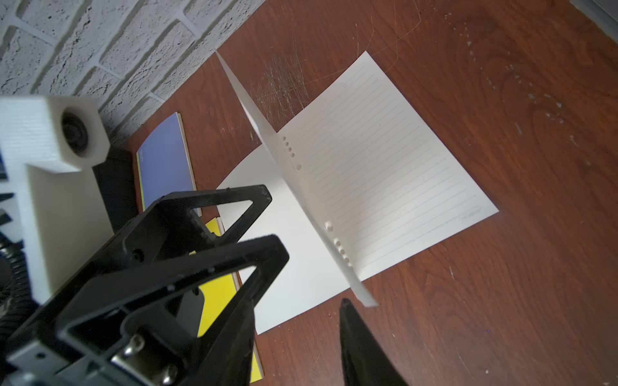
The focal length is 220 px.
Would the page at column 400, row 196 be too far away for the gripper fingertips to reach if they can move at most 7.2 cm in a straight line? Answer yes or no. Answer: yes
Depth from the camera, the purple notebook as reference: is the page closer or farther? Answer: closer
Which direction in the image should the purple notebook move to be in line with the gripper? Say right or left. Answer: right
